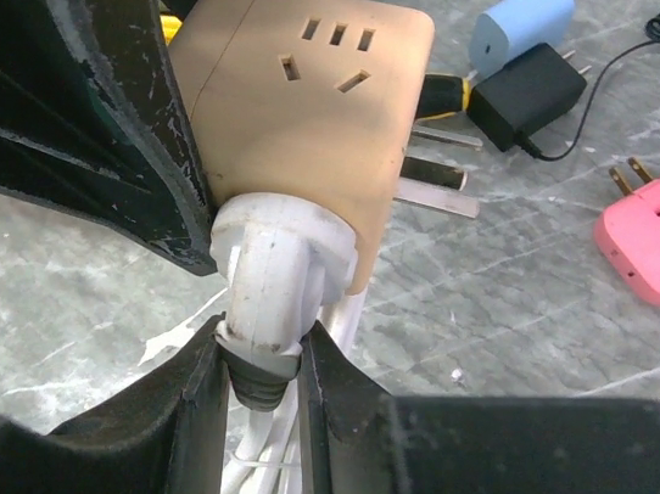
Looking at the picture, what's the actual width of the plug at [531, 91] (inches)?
1.5 in
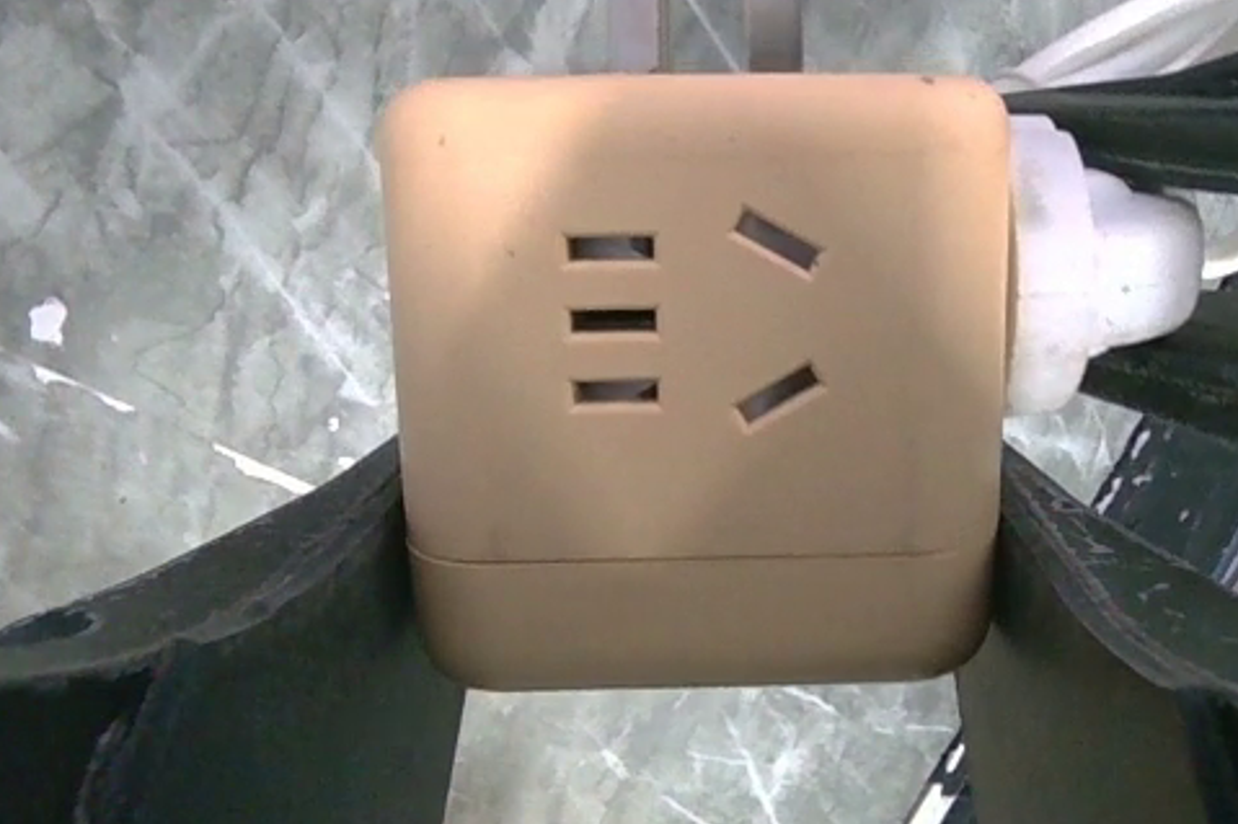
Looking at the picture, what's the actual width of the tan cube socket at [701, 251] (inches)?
2.2 in
